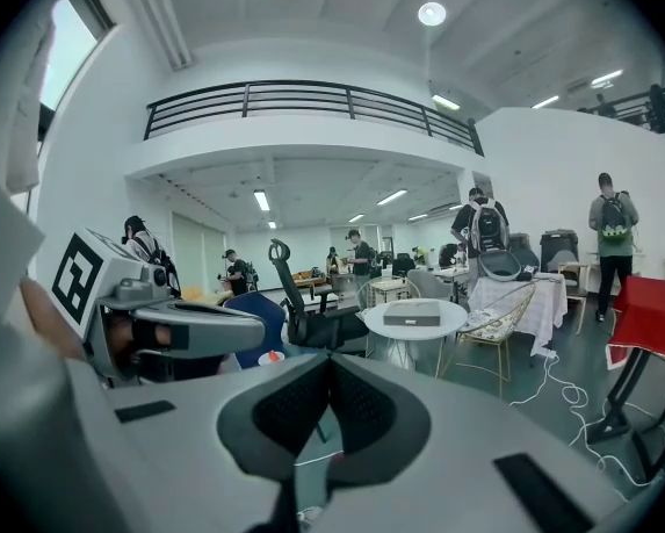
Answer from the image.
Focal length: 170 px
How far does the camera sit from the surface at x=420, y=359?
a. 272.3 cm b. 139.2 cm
b.
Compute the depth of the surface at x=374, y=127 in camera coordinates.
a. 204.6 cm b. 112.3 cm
a.
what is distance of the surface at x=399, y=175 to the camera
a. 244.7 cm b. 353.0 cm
b.
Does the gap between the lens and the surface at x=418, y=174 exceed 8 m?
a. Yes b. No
b.
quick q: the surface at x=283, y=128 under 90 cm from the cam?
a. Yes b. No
b.
